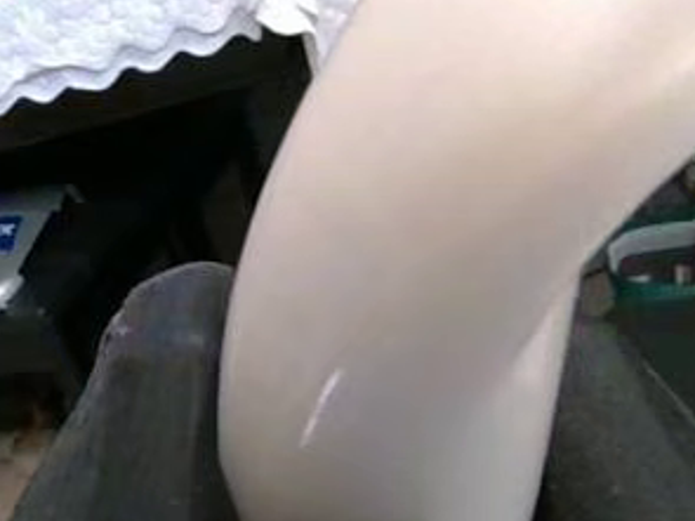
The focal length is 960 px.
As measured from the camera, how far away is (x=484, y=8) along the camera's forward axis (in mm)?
70

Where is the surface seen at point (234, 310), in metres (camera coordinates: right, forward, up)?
(-0.008, 0.063, -0.003)

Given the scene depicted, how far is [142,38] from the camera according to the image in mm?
833

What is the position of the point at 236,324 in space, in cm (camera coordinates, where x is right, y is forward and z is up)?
(-0.7, 6.2, -0.4)

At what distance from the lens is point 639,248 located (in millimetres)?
1118

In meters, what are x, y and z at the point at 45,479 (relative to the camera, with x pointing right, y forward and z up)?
(-0.020, 0.062, -0.015)

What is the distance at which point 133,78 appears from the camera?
2.816ft

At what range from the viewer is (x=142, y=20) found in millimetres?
826

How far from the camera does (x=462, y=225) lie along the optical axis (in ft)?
0.217

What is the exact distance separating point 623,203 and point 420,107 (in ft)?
0.052

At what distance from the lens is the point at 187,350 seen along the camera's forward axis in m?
0.067

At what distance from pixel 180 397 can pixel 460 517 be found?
2.0 centimetres

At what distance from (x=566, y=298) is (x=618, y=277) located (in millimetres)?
1049

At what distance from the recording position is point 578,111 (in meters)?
0.068

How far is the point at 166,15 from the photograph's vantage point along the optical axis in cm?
81.9
